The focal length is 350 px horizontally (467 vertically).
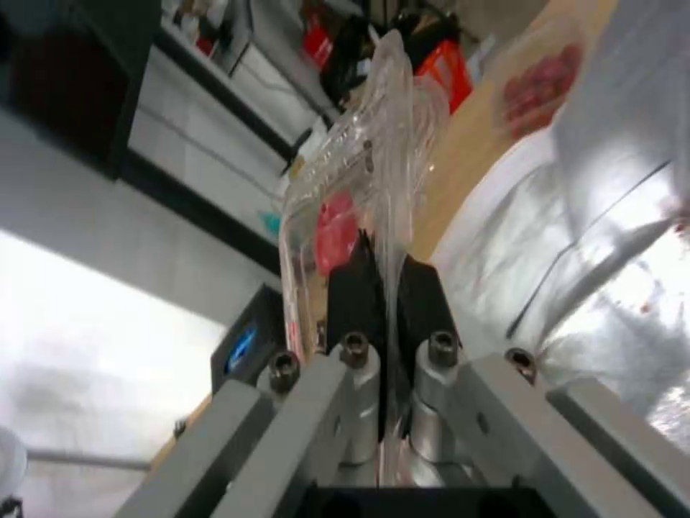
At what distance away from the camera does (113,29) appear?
0.629m

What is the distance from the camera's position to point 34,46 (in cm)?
51.2

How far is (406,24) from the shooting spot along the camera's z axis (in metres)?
1.949

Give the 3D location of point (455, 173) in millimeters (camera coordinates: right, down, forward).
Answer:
(193, -113, 615)

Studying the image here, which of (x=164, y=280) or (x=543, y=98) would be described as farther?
(x=164, y=280)

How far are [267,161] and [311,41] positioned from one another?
1289mm

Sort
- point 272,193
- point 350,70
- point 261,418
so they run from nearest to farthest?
point 261,418 < point 272,193 < point 350,70

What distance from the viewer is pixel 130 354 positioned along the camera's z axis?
2.603 ft

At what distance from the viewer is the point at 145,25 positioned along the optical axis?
0.715 metres

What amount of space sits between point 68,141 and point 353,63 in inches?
68.75

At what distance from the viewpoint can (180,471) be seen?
0.064 metres

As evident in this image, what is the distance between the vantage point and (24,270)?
60.9cm

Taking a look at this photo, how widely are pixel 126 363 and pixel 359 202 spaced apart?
0.866 m

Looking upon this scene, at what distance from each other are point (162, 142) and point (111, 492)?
793mm

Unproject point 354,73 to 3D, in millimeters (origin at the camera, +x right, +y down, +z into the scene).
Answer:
(51, -799, 2003)

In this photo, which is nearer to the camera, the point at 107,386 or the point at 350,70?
the point at 107,386

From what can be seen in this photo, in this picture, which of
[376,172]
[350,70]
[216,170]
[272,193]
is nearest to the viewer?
[376,172]

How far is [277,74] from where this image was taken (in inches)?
65.12

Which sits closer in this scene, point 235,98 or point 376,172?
point 376,172

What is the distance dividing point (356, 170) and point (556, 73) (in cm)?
50.1

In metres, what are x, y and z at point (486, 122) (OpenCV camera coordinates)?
(0.243, -0.177, 0.605)

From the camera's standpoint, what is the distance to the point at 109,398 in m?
0.867

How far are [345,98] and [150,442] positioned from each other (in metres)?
1.592
